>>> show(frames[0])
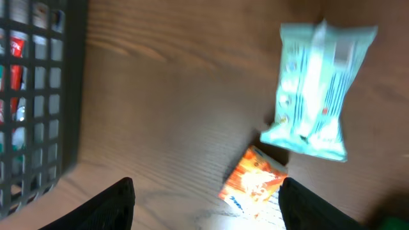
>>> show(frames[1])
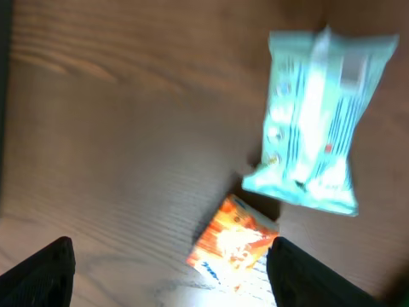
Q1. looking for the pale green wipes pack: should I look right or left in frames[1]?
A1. Right.

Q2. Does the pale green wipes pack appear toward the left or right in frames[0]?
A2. Right.

